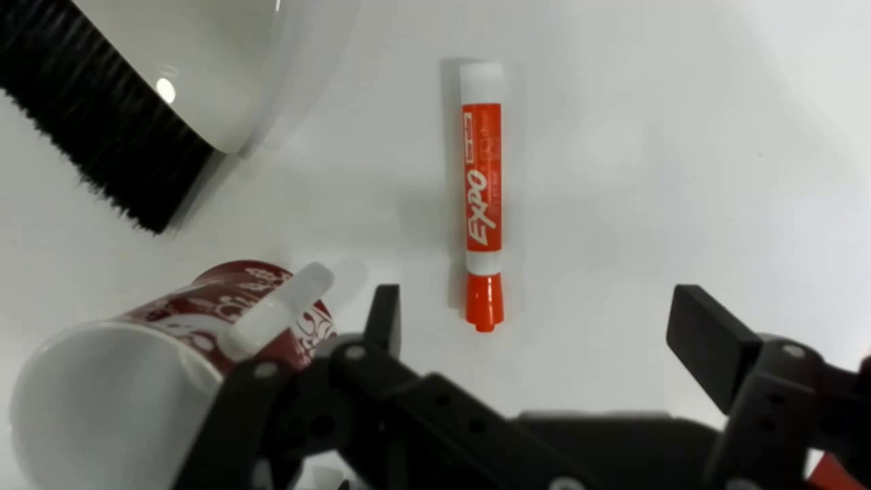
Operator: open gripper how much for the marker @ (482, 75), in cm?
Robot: 1.6 centimeters
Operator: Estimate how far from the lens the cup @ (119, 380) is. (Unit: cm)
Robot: 21.3 centimeters
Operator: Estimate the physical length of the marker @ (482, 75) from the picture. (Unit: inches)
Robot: 4.7 inches
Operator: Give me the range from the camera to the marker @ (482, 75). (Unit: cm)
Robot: 21.5 centimeters
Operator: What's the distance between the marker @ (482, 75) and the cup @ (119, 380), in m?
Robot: 0.202 meters
